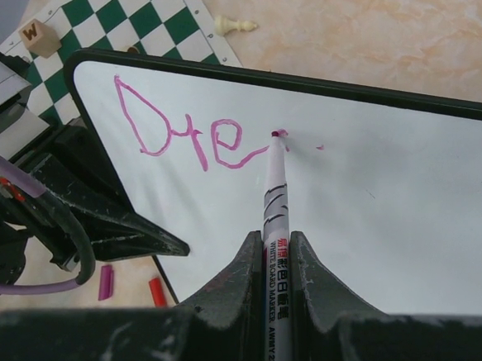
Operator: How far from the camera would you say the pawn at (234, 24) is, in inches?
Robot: 16.5
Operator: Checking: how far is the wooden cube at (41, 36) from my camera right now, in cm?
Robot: 45.0
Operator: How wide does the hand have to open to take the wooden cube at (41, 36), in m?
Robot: 0.043
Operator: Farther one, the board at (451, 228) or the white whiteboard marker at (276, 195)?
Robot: board
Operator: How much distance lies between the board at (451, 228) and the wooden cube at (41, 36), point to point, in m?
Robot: 0.525
